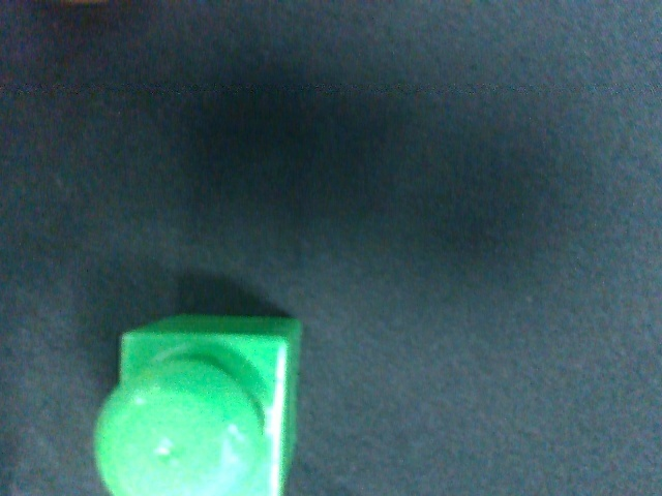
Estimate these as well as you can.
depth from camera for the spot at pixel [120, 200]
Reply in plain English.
The spot at pixel [120, 200] lies at roughly 15.7 centimeters from the camera.
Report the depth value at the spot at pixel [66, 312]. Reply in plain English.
The distance from the camera to the spot at pixel [66, 312] is 15.7 centimeters.
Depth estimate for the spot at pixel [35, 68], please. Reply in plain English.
The distance from the camera to the spot at pixel [35, 68] is 15.8 centimeters.
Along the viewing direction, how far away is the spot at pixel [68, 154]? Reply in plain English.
From the lens, the spot at pixel [68, 154] is about 15.8 centimeters away.
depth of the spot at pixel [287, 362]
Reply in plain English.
The depth of the spot at pixel [287, 362] is 12.1 centimeters.
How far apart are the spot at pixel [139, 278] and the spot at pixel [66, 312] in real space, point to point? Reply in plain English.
In the real scene, the spot at pixel [139, 278] and the spot at pixel [66, 312] are separated by 2.0 centimeters, point to point.
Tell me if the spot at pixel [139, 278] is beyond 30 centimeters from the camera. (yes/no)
no
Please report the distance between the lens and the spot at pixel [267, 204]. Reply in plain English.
In camera coordinates, the spot at pixel [267, 204] has a depth of 15.7 centimeters.
